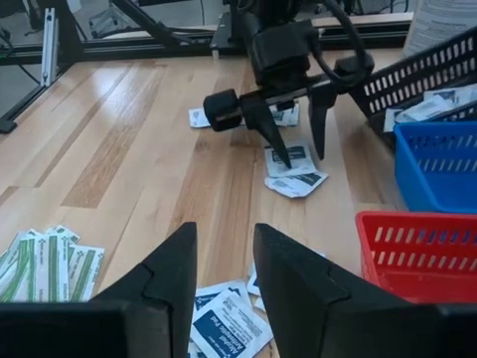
Question: gap between jaw tips and the white packet at pixel <295, 187>?
A. 50.7 centimetres B. 73.2 centimetres C. 35.0 centimetres D. 24.2 centimetres
Answer: D

Question: Along the gripper's pointing direction, would the red basket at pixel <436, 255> lie beyond a 7 centimetres advance?
A. Yes B. No
Answer: A

Question: Relative to where the hand is now, is the red basket left or right?
A. left B. right
Answer: B

Question: What vertical correction in the tool frame aligns the tool tip with the red basket?
A. down by 7.9 centimetres B. up by 7.9 centimetres
Answer: A

